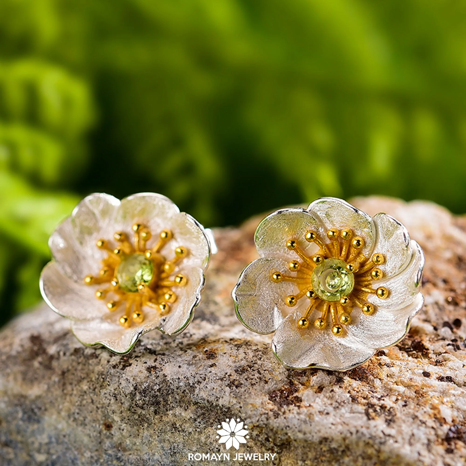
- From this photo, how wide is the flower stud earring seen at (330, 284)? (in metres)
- ~0.015 meters
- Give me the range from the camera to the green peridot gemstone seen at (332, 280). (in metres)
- ~0.059 meters
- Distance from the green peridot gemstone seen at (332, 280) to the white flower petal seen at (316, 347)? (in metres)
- ~0.005 meters
